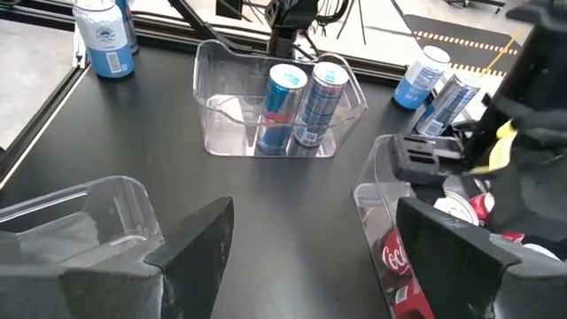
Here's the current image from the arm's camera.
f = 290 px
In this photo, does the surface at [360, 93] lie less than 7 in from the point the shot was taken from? no
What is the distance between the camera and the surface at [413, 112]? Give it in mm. 645
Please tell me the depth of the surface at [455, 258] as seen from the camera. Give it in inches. 2.9
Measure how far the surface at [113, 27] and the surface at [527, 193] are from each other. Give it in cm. 55.9
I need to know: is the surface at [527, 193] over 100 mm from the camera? yes
